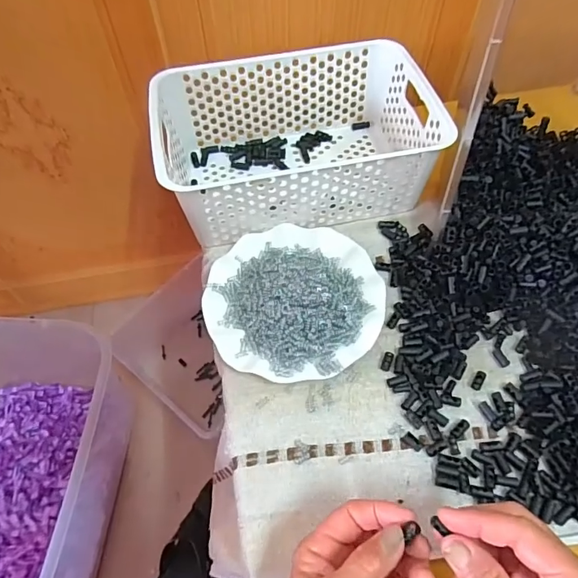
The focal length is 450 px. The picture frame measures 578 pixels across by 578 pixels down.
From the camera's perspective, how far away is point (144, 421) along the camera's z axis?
904 mm

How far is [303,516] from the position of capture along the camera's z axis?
0.38 metres

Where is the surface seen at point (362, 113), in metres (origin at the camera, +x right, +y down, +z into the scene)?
(0.101, -0.243, 0.621)

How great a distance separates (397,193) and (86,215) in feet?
1.89

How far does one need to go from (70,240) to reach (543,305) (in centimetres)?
82.3

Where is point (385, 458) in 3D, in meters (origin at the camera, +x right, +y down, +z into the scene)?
(0.086, 0.151, 0.400)

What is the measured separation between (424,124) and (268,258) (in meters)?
0.24

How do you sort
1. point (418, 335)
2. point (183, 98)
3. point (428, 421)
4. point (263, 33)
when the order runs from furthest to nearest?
point (263, 33) > point (183, 98) > point (418, 335) > point (428, 421)

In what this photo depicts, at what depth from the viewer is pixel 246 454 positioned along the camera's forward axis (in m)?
0.40

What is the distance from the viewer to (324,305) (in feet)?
1.44

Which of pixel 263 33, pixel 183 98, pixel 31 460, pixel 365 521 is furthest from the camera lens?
pixel 31 460

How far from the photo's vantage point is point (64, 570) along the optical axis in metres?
0.74

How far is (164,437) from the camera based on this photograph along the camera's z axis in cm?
90.2

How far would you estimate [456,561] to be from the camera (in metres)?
0.28

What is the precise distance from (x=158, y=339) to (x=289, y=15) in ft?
2.21

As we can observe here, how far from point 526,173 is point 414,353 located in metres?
0.24

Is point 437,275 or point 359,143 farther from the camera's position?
point 359,143

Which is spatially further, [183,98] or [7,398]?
[7,398]

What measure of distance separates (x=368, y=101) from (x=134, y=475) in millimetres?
780

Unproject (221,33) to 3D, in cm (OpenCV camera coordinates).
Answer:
(-9.0, -34.3, 60.2)

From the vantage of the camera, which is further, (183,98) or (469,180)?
(183,98)

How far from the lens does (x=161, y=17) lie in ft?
1.89

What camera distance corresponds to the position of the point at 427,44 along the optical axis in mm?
674
